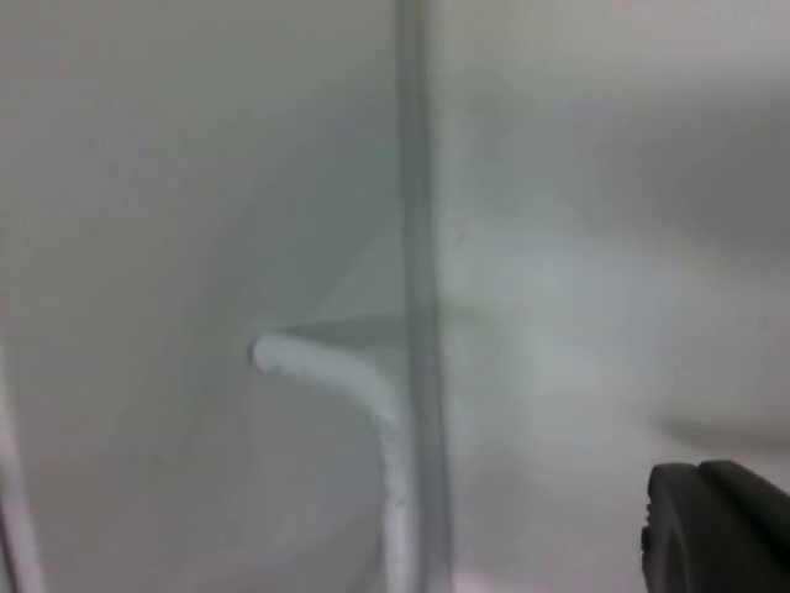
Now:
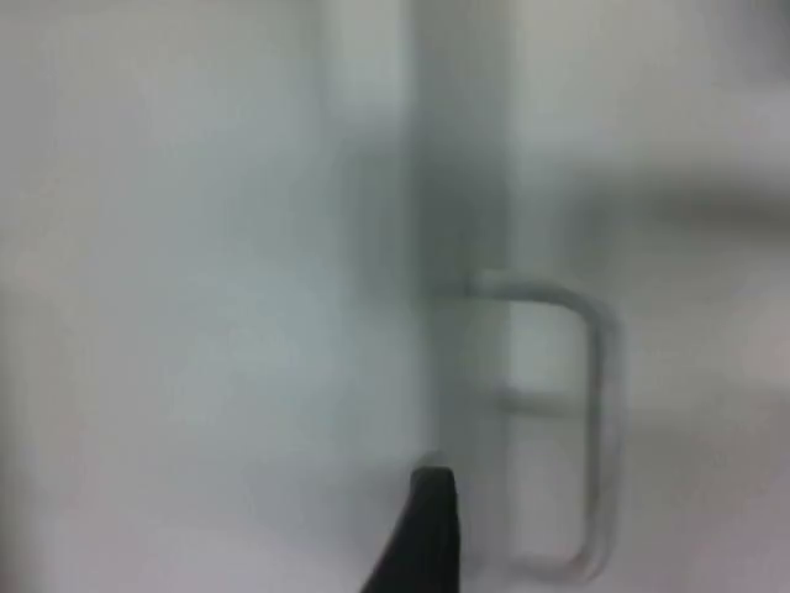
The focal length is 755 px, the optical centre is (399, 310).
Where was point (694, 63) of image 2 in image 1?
out of view
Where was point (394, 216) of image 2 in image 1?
out of view
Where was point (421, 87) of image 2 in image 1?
out of view
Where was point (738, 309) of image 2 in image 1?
out of view
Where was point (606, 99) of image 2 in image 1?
out of view
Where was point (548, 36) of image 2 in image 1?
out of view
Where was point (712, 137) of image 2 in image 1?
out of view
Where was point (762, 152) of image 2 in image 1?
out of view
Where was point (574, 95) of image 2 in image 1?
out of view
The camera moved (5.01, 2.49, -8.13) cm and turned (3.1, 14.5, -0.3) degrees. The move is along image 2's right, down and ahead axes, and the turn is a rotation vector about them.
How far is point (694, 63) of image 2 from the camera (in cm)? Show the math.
Match in image 1: out of view, so can't triangulate
Depth ≈ 15.9 cm
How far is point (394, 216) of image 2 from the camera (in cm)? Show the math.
Match in image 1: out of view, so can't triangulate
Depth ≈ 19.8 cm
